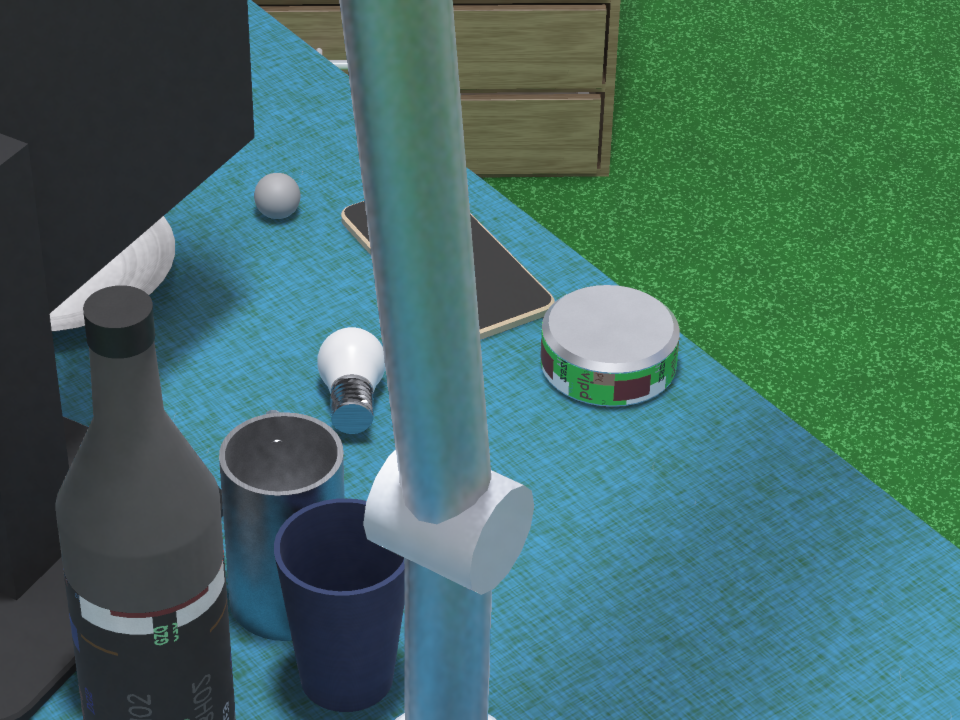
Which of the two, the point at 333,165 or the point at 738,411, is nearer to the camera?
the point at 738,411

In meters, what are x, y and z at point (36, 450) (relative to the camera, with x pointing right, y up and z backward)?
(-0.237, -0.048, -1.248)

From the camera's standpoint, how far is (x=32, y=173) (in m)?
1.205

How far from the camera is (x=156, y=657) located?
3.618 feet

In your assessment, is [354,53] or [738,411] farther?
[738,411]

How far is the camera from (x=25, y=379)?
1.215m

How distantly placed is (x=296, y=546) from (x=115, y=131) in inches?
9.70

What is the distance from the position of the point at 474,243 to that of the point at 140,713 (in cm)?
51.1

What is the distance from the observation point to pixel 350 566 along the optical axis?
4.073ft

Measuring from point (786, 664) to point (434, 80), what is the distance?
1.704ft

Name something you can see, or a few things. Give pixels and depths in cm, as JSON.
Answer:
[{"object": "bottle", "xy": [142, 539], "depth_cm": 105.8}, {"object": "cup", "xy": [340, 623], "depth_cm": 118.2}]

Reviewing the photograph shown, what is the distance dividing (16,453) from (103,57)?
213 mm

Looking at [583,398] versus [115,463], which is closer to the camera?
[115,463]

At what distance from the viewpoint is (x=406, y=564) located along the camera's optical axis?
3.548 feet

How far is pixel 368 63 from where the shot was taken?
33.74 inches

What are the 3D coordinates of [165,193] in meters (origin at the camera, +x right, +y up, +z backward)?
(-0.179, 0.095, -1.328)

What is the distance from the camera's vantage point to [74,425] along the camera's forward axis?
1.394 m

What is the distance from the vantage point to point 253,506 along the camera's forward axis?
1.215 metres
